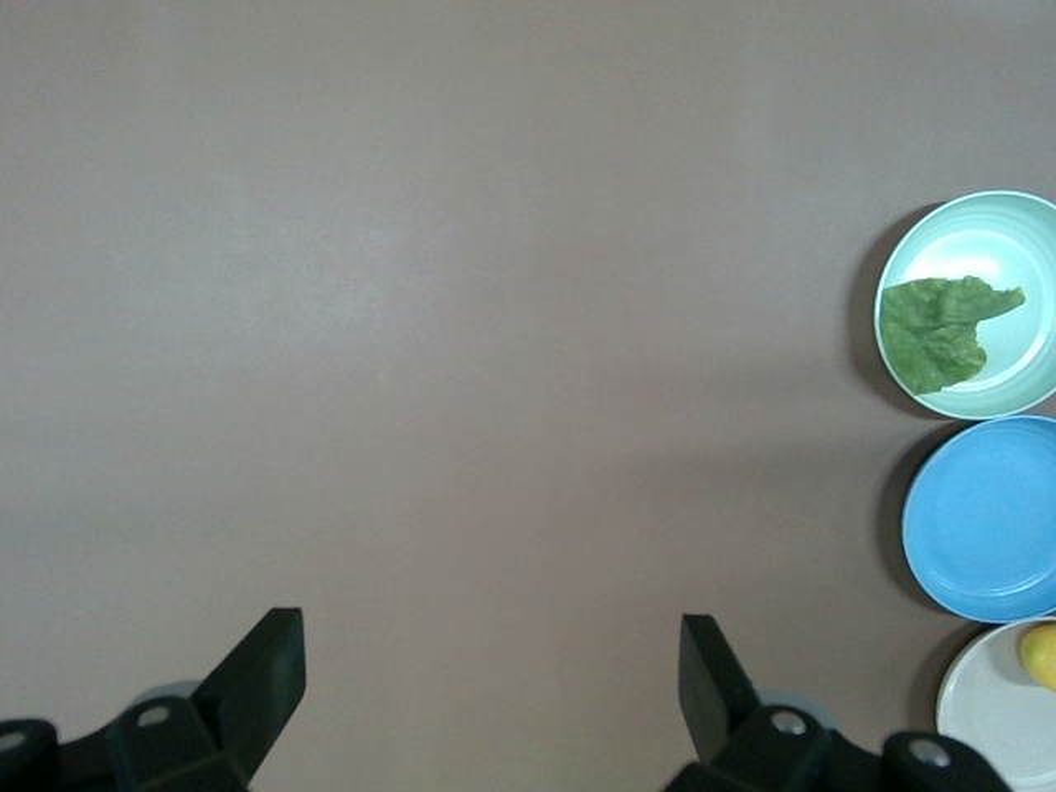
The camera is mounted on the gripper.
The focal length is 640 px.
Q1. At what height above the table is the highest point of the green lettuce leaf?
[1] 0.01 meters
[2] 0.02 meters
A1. [2]

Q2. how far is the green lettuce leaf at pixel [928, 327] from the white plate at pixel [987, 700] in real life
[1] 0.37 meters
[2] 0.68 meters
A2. [1]

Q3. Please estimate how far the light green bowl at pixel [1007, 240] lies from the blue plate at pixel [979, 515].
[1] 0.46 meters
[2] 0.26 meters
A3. [2]

